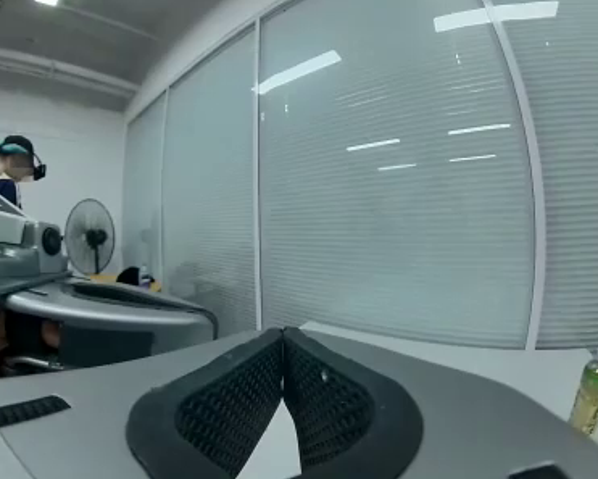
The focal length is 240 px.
Of the surface at x=142, y=239 and the surface at x=440, y=84, the one farther from the camera is the surface at x=142, y=239.
The surface at x=147, y=166 sits 184.4 centimetres from the camera.
The distance between the lens and the surface at x=448, y=287 is 71.5 centimetres.
